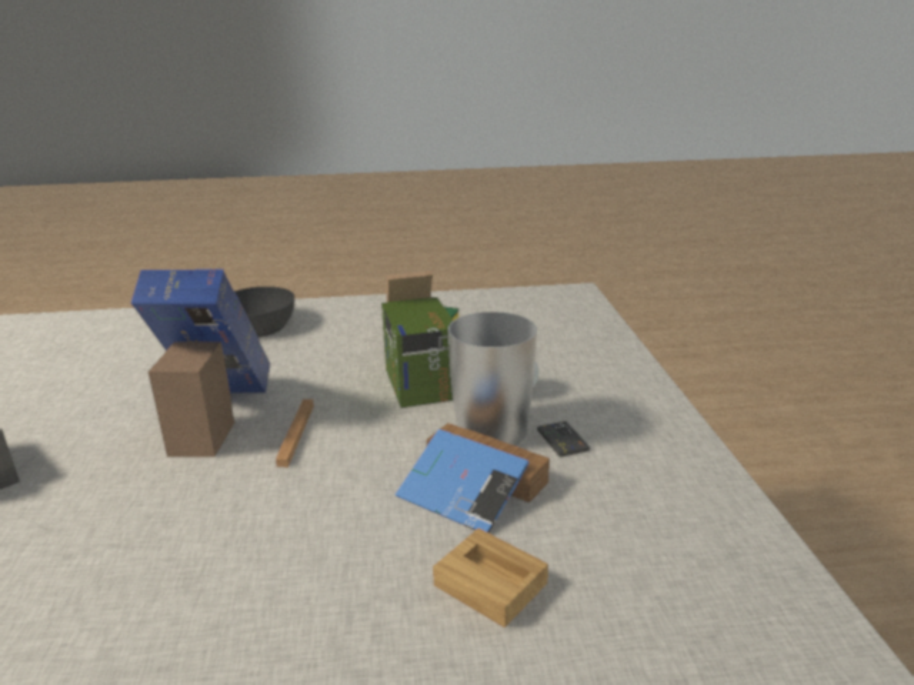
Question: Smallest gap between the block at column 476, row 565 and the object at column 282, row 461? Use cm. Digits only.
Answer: 23.3

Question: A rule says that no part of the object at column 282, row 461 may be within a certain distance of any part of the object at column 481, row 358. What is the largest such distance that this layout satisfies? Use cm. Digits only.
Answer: 17.5

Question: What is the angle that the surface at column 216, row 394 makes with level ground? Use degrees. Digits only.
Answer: 90

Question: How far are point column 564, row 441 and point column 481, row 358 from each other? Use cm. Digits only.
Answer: 14.1

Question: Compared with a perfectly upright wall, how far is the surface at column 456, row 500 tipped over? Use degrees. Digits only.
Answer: 65

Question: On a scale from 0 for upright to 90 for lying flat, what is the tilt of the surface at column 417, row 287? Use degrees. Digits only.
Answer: 21

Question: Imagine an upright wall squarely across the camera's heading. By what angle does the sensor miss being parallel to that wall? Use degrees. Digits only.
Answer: 25

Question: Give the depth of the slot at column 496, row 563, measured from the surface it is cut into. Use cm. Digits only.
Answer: 1.2

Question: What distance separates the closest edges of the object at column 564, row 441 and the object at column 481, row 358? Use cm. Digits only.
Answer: 1.1

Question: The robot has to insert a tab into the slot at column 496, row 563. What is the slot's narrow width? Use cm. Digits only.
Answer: 2.0

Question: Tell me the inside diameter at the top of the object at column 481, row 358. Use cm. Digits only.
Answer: 9.2

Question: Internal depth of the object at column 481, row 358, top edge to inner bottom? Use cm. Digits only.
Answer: 12.6

